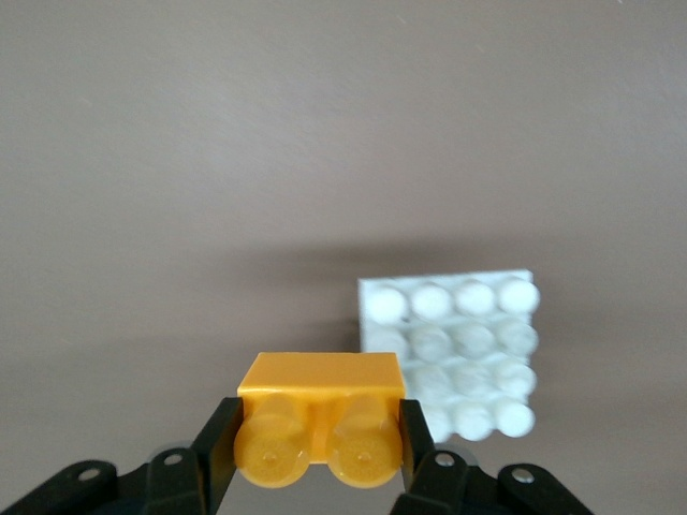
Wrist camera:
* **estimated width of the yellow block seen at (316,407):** 53 mm
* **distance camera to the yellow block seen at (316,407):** 153 mm
